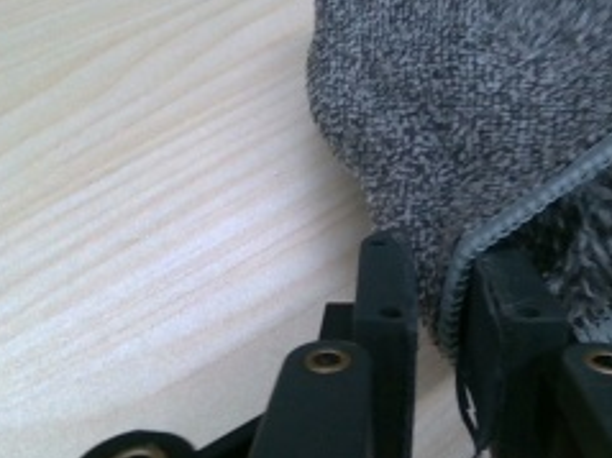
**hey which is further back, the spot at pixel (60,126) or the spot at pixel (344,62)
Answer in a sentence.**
The spot at pixel (60,126) is further.

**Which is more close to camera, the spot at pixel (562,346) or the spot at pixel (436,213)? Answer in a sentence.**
It looks like the spot at pixel (562,346) is nearer.

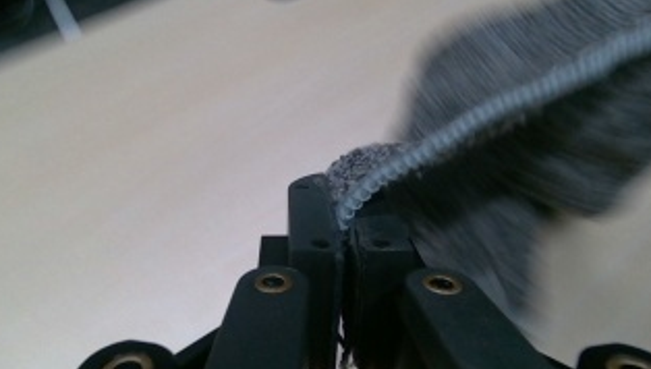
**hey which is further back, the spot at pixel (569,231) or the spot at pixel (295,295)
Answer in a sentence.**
The spot at pixel (569,231) is further.

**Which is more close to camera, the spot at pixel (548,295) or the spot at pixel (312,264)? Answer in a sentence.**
It looks like the spot at pixel (312,264) is nearer.

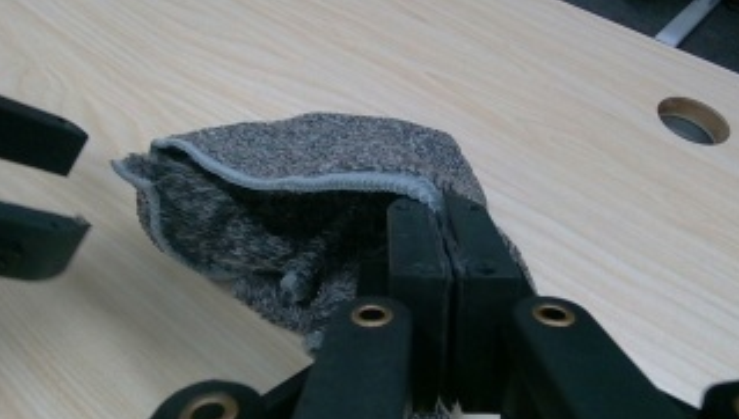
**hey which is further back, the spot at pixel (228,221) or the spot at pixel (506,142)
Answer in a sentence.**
The spot at pixel (506,142) is further.

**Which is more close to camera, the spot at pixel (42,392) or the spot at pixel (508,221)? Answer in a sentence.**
It looks like the spot at pixel (42,392) is nearer.

